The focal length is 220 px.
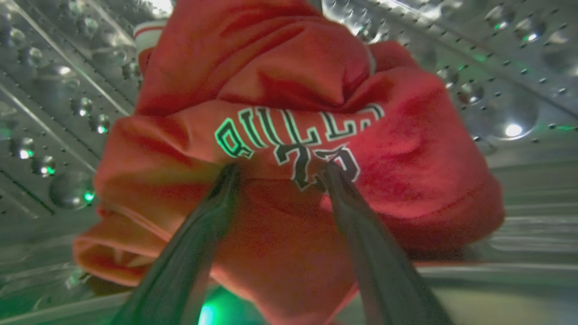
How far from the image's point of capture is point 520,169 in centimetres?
26.3

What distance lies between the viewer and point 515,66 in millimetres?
250

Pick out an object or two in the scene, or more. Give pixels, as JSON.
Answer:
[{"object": "red clothes", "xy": [406, 148]}]

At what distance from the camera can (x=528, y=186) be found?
10.07 inches

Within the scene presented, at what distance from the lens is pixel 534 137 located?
247 millimetres

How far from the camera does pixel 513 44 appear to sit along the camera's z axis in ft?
0.801

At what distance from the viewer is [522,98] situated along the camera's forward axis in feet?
0.830

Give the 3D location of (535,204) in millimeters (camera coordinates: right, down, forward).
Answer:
(298, 59, 250)

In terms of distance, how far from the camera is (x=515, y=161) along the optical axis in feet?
0.877
